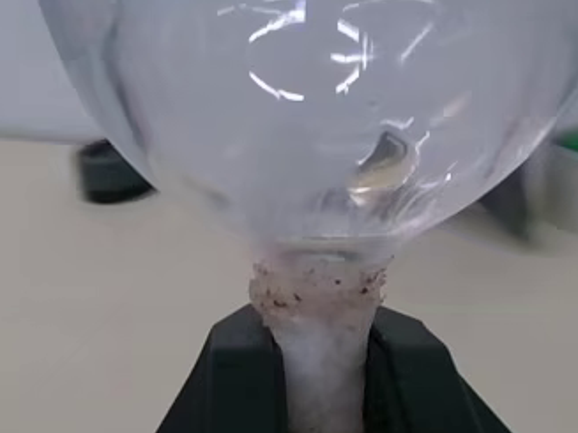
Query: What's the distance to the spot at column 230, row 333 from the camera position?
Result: 78 millimetres
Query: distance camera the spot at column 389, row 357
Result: 76 millimetres
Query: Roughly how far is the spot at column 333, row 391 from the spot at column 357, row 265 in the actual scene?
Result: 14 millimetres
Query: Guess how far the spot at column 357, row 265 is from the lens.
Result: 78 millimetres
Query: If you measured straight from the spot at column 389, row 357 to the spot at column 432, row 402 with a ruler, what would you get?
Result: 7 millimetres
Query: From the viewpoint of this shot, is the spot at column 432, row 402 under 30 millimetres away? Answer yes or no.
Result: no
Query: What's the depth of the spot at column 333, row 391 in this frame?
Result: 78 millimetres
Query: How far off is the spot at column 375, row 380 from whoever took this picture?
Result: 76 millimetres
